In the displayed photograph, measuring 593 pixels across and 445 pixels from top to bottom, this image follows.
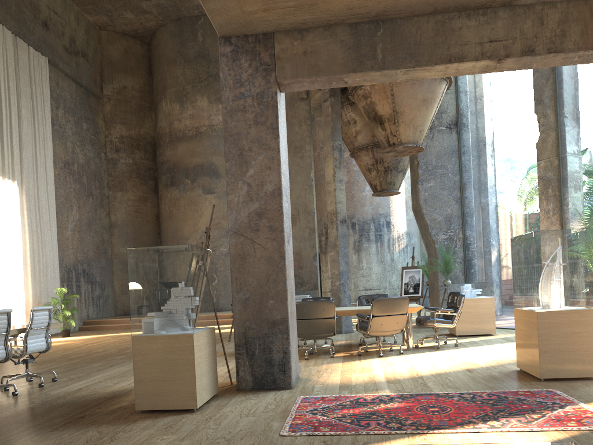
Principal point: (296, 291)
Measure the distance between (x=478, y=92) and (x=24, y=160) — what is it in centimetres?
2295

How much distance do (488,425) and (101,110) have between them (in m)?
20.0

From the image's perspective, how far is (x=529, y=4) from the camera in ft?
17.0

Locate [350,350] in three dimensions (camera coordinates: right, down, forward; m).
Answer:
(0.90, 0.99, 8.45)

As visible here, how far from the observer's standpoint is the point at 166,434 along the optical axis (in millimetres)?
3976

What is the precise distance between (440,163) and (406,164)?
9.16 feet

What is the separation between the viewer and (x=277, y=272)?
5.50 meters

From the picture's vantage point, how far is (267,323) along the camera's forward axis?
5.52 meters

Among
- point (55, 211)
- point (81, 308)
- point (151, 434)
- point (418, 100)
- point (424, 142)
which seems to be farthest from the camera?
point (81, 308)

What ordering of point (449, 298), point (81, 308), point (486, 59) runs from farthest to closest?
point (81, 308) > point (449, 298) > point (486, 59)

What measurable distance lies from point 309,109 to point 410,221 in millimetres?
8400

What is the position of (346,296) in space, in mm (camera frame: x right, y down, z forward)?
(1138, 127, 11560)

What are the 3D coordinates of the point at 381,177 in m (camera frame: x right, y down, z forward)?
(2.37, -3.18, 14.25)

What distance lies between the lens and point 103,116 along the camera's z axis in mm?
19886

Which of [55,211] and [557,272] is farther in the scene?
[557,272]

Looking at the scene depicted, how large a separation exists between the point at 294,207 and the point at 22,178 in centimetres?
804

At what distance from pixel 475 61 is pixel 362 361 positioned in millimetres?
3985

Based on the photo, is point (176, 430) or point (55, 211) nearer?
point (176, 430)

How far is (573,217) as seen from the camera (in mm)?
24994

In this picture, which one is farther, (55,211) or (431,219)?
(55,211)

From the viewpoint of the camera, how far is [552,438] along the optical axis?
3.39 metres

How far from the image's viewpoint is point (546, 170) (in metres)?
9.32

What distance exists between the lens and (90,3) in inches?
712
